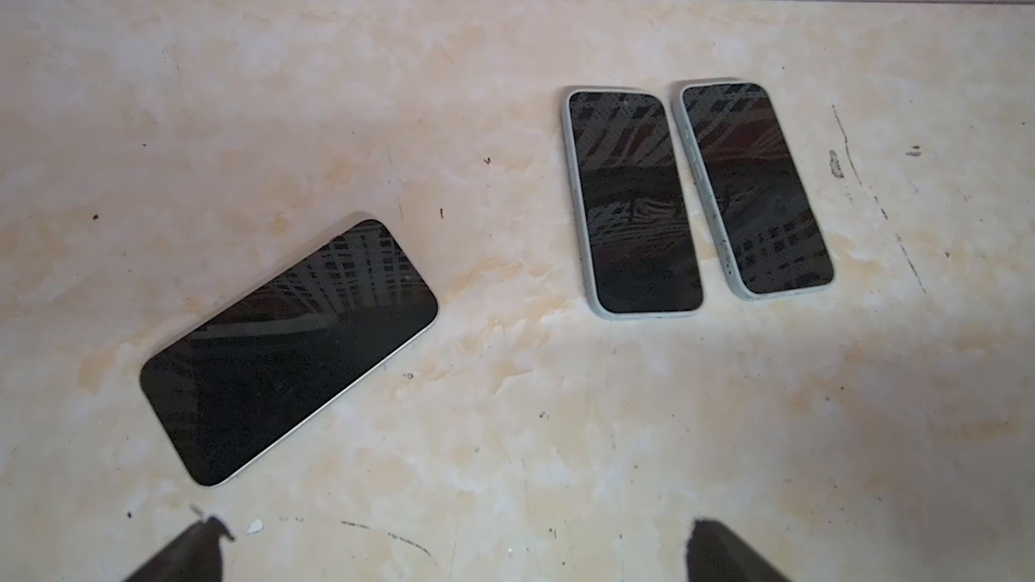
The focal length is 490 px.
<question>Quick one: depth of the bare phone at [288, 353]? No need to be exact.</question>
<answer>25 centimeters</answer>
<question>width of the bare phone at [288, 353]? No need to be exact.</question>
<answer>7 centimeters</answer>
